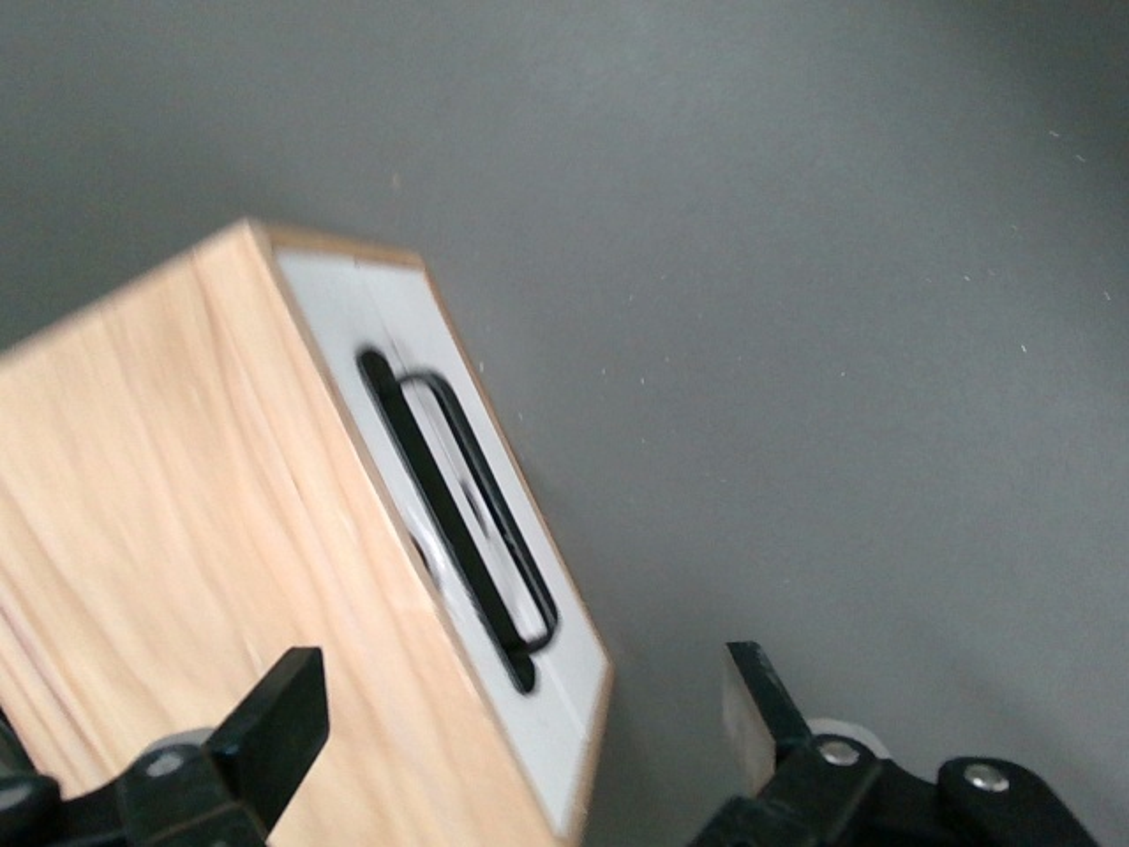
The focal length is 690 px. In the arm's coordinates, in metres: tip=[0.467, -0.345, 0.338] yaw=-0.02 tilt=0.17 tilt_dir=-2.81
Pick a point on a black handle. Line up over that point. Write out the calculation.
Black handle: at (385, 387)
Going straight down, the gripper lands at: (632, 446)
Offset right in the image: about -0.116 m
Offset up in the image: about 0.058 m
Image right, in the arm's axes = (cos(yaw), sin(yaw)) = (cos(-0.02), sin(-0.02)) = (1.000, -0.020)
Image up, in the arm's axes = (-sin(yaw), cos(yaw)) = (0.020, 1.000)
Move = offset right * image right + offset up * image up = -0.116 * (1.000, -0.020) + 0.058 * (0.020, 1.000) = (-0.115, 0.060) m
Goal = tip + move = (0.467, -0.345) + (-0.115, 0.060) = (0.352, -0.285) m
Length of the move = sqrt((-0.115)^2 + 0.060^2) = 0.130 m
Lined up already (within 0.02 m)? 0.130 >= 0.02, so no
